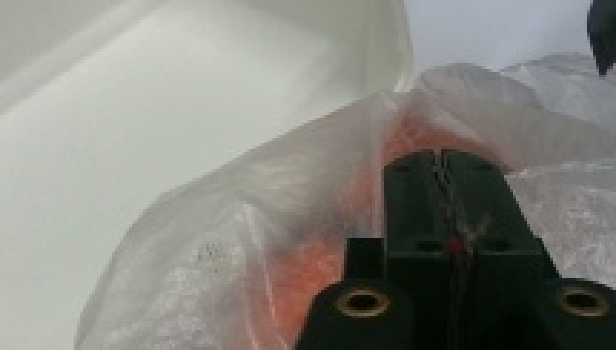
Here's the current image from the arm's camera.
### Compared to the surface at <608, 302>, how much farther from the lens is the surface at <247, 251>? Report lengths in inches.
5.0 inches

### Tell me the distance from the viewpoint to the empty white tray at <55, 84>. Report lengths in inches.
14.1 inches

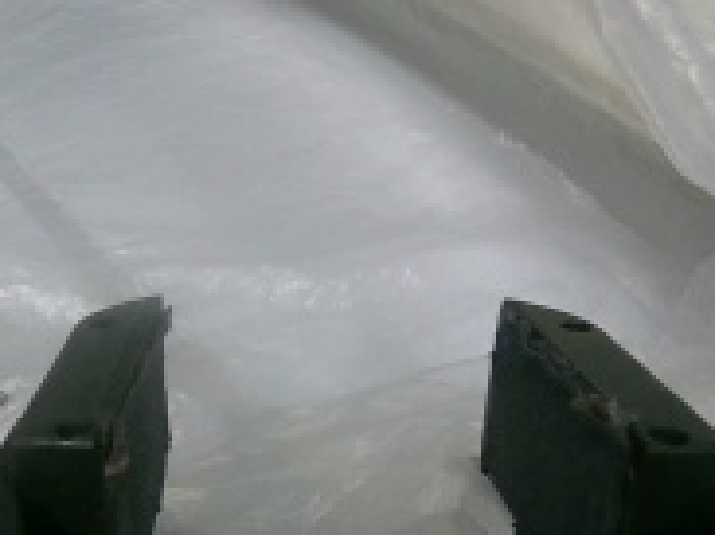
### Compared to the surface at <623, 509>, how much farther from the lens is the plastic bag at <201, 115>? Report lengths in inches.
5.5 inches

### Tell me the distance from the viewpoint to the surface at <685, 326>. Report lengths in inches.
7.4 inches

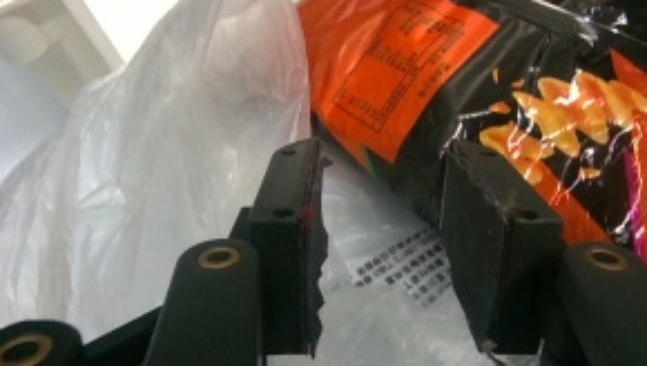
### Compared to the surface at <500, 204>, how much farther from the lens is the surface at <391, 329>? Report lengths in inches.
3.8 inches

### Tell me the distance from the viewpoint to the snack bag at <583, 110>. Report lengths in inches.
5.6 inches

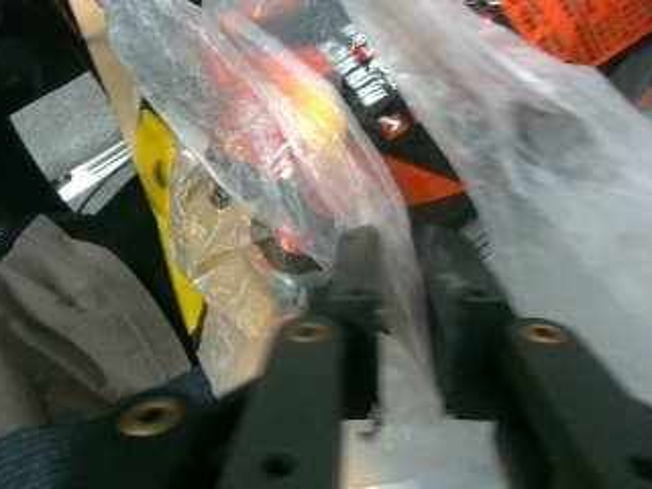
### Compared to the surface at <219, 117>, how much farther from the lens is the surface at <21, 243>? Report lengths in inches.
7.7 inches

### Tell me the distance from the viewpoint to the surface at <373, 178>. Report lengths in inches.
4.8 inches

